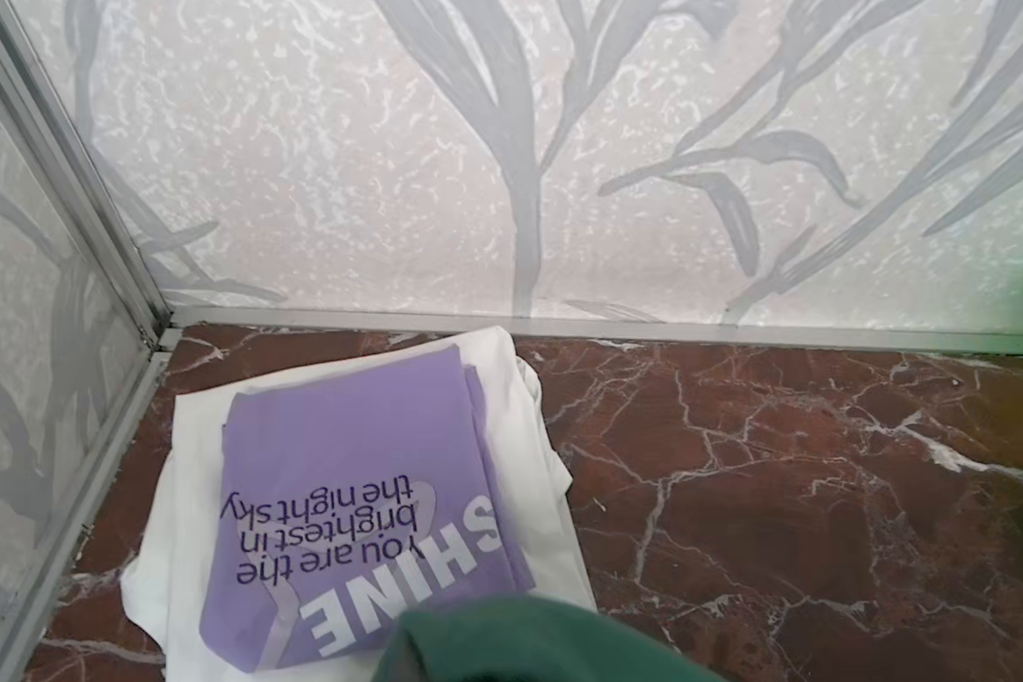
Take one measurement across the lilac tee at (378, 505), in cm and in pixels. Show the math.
Real size ≈ 18.8 cm
Edge pixels: (216, 542), (493, 479)
Size in pixels = √((493 − 216)² + (542 − 479)²) = 284 px
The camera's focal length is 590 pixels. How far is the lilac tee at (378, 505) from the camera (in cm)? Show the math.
Depth = focal length × real size / size in pixels = 590 × 18.8 / 284 = 39.1 cm
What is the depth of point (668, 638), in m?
0.396
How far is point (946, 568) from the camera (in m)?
0.414
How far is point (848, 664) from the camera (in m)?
0.380
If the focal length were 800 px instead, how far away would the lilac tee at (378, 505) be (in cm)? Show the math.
Depth = focal length × real size / size in pixels = 800 × 18.8 / 284 = 53.0 cm
